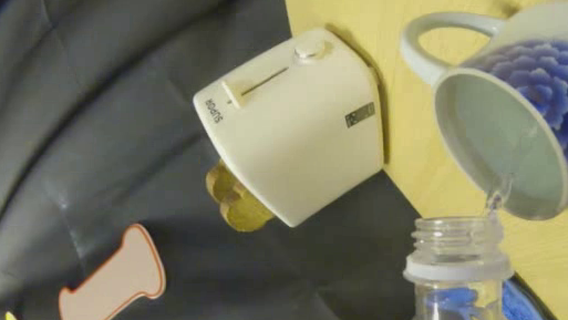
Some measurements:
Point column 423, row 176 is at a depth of 34.6 cm.
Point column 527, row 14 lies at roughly 9.5 cm from the camera.
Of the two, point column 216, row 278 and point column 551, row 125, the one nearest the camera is point column 551, row 125.
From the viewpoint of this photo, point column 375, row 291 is 40.9 cm away.
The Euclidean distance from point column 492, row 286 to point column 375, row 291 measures 36.3 cm.
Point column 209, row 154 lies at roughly 53.9 cm from the camera.
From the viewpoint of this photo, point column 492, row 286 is 8.2 cm away.
